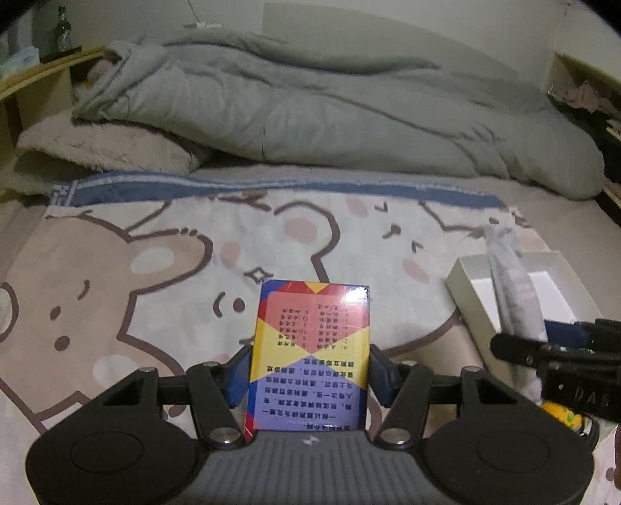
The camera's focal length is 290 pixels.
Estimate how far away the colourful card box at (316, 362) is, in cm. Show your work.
Physical size: about 5.6 cm
Edges: (252, 358), (367, 366)
Size in pixels = sqrt((367 - 252)^2 + (366 - 358)^2) = 115 px
Distance from the camera = focal length * physical size / size in pixels = 290 * 5.6 / 115 = 14.1 cm
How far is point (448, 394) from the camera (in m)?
0.090
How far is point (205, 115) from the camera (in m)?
0.466
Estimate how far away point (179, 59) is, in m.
0.491
